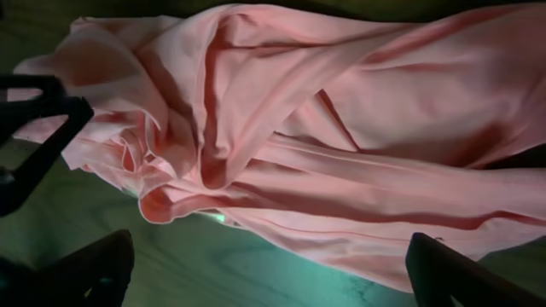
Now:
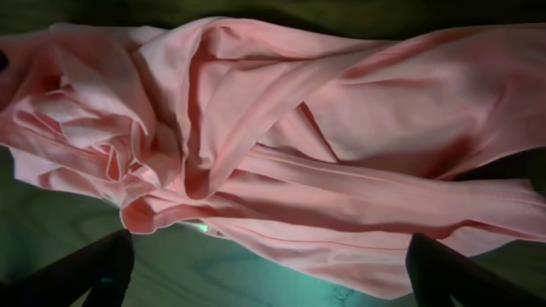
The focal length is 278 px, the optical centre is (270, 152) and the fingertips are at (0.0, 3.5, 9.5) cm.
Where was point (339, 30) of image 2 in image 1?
[360, 13]
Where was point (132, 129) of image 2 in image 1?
[146, 122]
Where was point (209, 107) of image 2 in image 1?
[226, 95]
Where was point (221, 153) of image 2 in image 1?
[238, 142]
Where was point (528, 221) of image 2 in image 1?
out of view
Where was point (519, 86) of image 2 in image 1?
out of view
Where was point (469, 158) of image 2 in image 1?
[502, 145]
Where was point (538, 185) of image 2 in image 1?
out of view
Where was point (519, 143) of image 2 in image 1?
out of view
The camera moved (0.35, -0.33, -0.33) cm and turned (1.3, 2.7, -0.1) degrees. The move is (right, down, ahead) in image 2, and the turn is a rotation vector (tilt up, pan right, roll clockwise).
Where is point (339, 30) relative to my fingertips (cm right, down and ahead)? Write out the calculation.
Same point in image 1: (360, 13)
Lens distortion: small
Without the rotation = (360, 13) rotated by (-1.3, -2.7, 0.1) degrees = (345, 23)
Disparity in y = 23 - 30 = -7 px, too small to triangulate
Depth by eye ≈ 19.4 cm
Right of the camera = (x - centre x) × depth / focal length = (339 - 270) × 19.4 / 278 = 4.8 cm
Down from the camera = (y - centre y) × depth / focal length = (30 - 152) × 19.4 / 278 = -8.5 cm
From the fingertips = (right, down, depth) - fingertips = (4.8, -8.5, 19.4) - (0.0, 3.5, 9.5) = (4.8, -12.0, 9.9) cm
Between the fingers? no
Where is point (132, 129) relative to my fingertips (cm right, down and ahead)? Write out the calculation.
Same point in image 1: (146, 122)
Lens distortion: small
Without the rotation = (146, 122) rotated by (-1.3, -2.7, 0.1) degrees = (130, 128)
Disparity in x = 130 - 132 = -2 px, too small to triangulate
Depth by eye ≈ 21.4 cm
Right of the camera = (x - centre x) × depth / focal length = (132 - 270) × 21.4 / 278 = -10.6 cm
Down from the camera = (y - centre y) × depth / focal length = (129 - 152) × 21.4 / 278 = -1.8 cm
From the fingertips = (right, down, depth) - fingertips = (-10.6, -1.8, 21.4) - (0.0, 3.5, 9.5) = (-10.6, -5.3, 11.9) cm
Between the fingers? no
